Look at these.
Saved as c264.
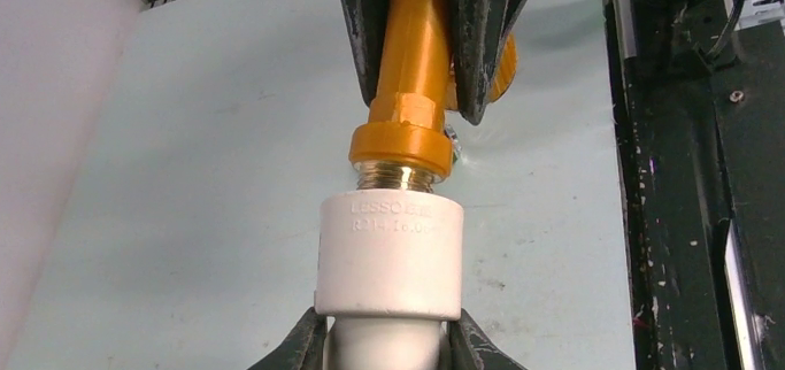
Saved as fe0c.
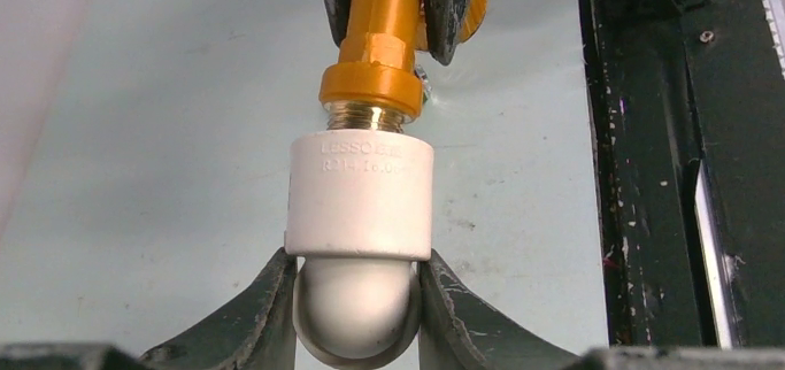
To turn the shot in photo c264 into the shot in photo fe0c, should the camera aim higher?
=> no
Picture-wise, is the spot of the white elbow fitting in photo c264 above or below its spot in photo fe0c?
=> below
